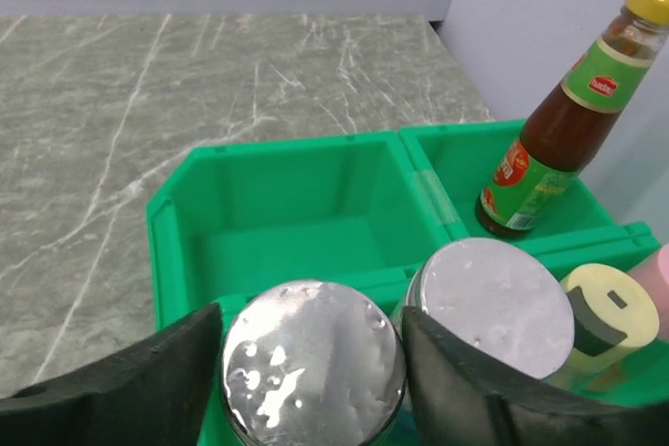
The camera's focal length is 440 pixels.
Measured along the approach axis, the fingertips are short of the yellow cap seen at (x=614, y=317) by 31 mm.
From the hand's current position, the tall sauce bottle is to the right.
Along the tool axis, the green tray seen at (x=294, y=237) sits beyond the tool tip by 152 mm.
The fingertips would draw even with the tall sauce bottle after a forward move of 172 mm.
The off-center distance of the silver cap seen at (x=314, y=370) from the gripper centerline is 3 mm right.
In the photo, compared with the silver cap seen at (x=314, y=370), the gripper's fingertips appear higher.
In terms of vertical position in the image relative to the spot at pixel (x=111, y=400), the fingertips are further up.
